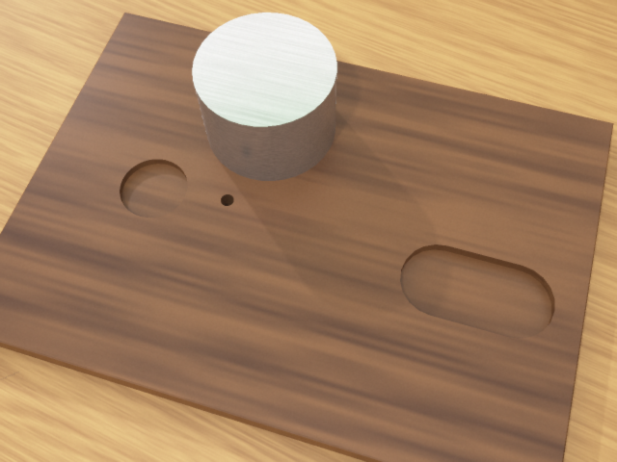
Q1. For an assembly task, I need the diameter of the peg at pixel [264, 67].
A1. Around 5 centimeters.

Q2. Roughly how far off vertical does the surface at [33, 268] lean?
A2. Around 90°.

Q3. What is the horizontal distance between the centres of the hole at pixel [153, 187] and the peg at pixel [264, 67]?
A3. Around 5 centimeters.

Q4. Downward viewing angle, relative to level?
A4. Around 63°.

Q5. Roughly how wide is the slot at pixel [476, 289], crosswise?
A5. Around 3 centimeters.

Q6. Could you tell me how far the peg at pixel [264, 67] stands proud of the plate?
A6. Around 4 centimeters.

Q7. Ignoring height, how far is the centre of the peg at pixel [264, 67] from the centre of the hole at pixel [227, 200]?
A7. Around 4 centimeters.

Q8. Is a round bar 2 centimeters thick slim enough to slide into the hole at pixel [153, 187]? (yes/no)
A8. Yes.

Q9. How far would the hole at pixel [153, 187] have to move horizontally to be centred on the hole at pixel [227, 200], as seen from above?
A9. Around 3 centimeters.

